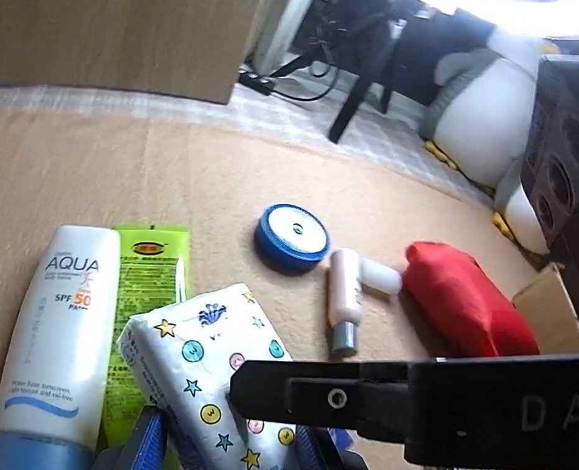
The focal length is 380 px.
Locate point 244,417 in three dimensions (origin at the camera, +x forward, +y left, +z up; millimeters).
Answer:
(108, 13, -56)

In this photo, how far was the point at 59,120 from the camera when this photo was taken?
25.7 cm

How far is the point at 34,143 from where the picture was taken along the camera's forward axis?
0.758 ft

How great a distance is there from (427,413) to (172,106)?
33.7cm

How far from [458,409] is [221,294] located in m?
0.098

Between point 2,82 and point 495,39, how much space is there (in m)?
0.582

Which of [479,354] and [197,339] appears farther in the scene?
[479,354]

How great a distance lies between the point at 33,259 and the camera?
0.176m

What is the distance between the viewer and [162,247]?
0.204 meters

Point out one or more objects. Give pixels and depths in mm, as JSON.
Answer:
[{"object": "white AQUA sunscreen tube", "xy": [56, 352], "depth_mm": 126}, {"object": "green tube", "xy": [151, 278], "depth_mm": 187}]

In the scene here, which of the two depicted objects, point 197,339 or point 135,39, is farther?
point 135,39

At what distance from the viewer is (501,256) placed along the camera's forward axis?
413 millimetres

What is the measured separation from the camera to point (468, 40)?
1.527 ft

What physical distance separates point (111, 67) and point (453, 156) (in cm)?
44.4

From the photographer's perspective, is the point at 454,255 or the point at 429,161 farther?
the point at 429,161

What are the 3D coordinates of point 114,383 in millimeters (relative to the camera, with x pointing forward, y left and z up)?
(140, 74, -61)

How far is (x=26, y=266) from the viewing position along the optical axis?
0.171 meters

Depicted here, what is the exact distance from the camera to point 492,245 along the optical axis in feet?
1.373
